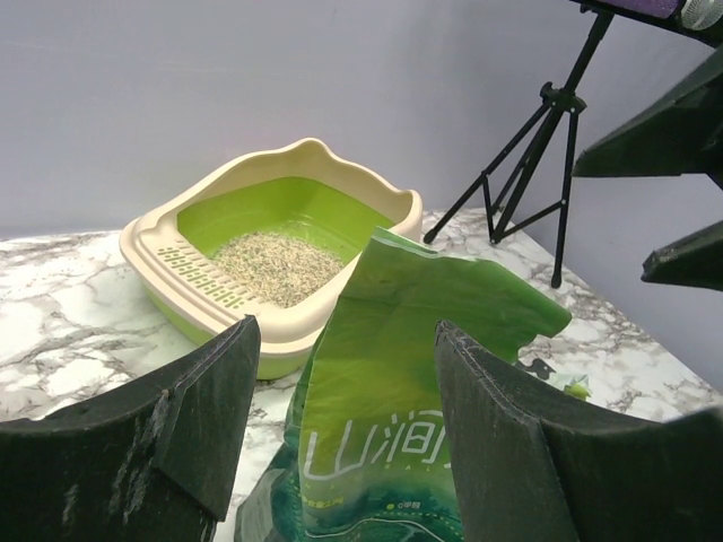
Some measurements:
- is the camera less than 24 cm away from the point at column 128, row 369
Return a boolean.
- false
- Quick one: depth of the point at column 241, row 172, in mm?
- Looks like 614 mm.
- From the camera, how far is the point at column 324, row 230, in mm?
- 734 mm, roughly.
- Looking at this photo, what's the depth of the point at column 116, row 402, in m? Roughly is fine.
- 0.08 m from the camera.
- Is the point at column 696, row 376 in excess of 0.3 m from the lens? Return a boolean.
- true
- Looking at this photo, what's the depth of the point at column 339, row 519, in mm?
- 267 mm from the camera.
